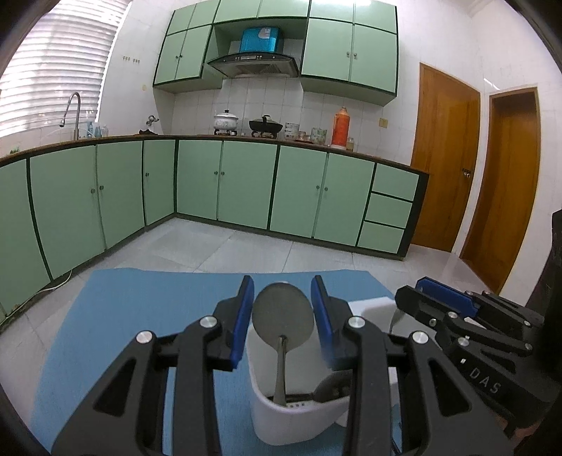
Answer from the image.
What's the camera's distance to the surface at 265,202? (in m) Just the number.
1.71
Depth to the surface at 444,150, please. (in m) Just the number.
1.69
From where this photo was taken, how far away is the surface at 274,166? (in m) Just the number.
1.59
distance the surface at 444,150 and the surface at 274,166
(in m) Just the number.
1.81
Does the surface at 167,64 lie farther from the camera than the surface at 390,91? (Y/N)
Y
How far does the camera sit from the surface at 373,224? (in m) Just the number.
1.59
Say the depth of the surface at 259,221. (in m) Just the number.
1.78
